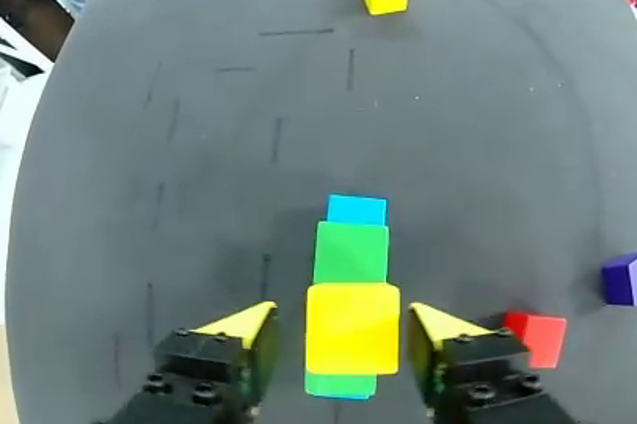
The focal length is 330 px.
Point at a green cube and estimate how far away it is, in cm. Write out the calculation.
Position in the image: (352, 253)
Opposite edges: (316, 252), (386, 252)
Apparent size = 386 - 316 = 70 px
True size ≈ 2.9 cm
Distance from the camera = focal length * true size / apparent size = 330 * 2.9 / 70 = 13.7 cm
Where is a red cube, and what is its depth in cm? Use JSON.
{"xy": [540, 332], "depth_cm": 14.5}
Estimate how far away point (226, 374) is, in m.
0.068
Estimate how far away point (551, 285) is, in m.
0.179
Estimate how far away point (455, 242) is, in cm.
19.1
